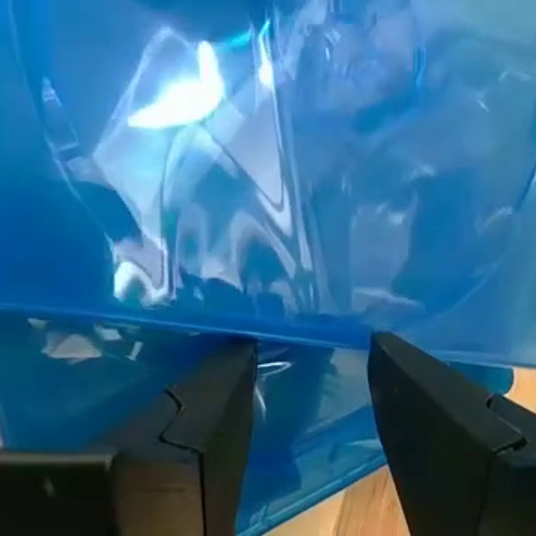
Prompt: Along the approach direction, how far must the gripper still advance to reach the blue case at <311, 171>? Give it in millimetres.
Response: 24

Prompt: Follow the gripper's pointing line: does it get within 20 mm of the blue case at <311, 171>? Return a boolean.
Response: False

